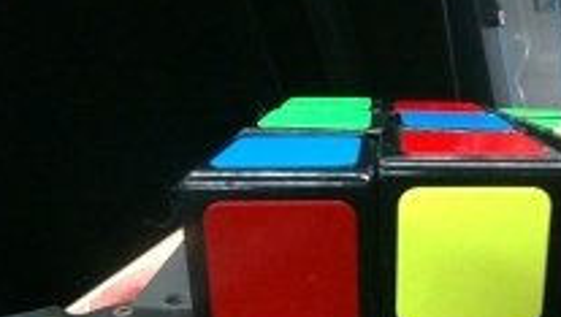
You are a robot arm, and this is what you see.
1. How far does point (494, 266) lie from the point of view of this shot?
approx. 6.3 centimetres
2. From where this photo was taken, how far away is point (556, 253)?
approx. 6.2 centimetres
3. Please report the distance between the lens and point (199, 77).
approx. 136.1 centimetres
4. Tell me the distance from the viewpoint to point (196, 77).
approx. 135.8 centimetres
5. Checking: how far is point (505, 196) from my camera right now?
approx. 6.1 centimetres
6. Quick one: depth of point (440, 58)?
approx. 144.0 centimetres
7. Is the separation between point (71, 247) and the camera under 90 centimetres? (yes/no)
no
8. Estimate how far point (440, 58) lies from point (556, 253) in the physical scene.
approx. 145.0 centimetres
